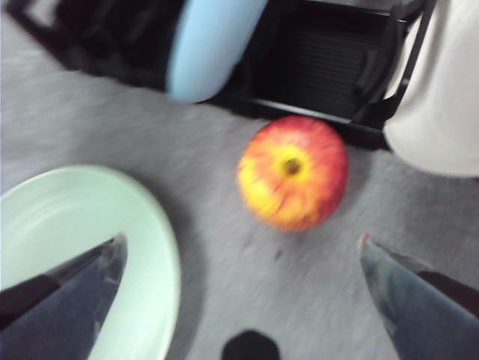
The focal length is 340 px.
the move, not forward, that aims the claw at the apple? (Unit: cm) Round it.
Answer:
That's 3 cm to the right and 0 cm up.
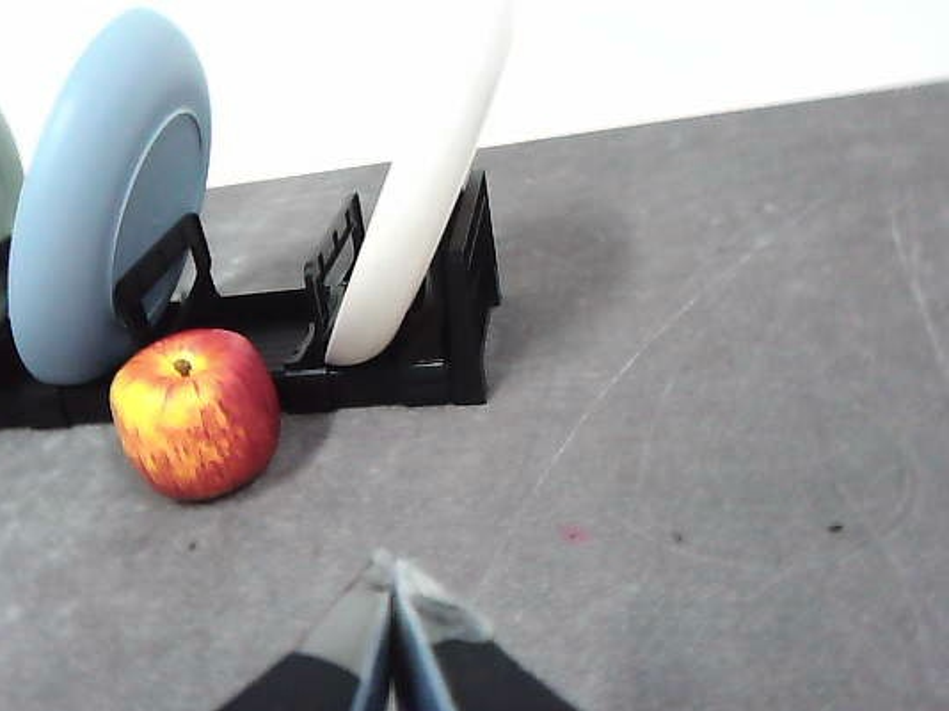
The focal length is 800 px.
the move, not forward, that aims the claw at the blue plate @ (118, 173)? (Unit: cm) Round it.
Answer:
That's 12 cm to the left and 5 cm up.
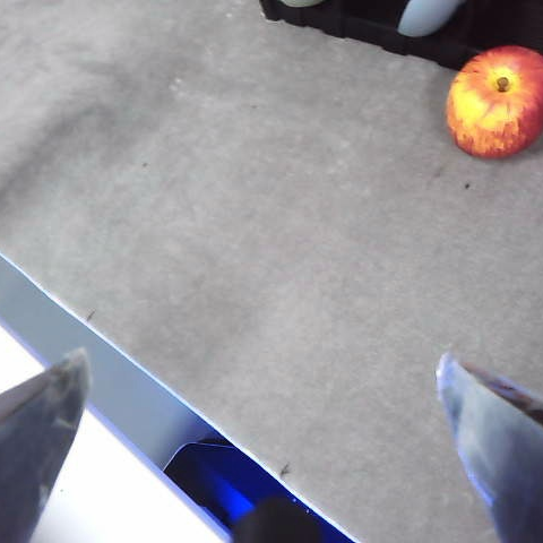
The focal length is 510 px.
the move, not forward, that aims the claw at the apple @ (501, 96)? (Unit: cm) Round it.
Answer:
That's 16 cm to the right and 6 cm up.
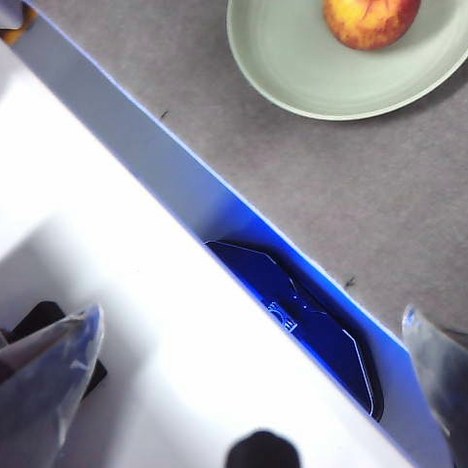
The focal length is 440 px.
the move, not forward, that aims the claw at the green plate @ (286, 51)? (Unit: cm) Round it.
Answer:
That's 3 cm to the right and 8 cm up.
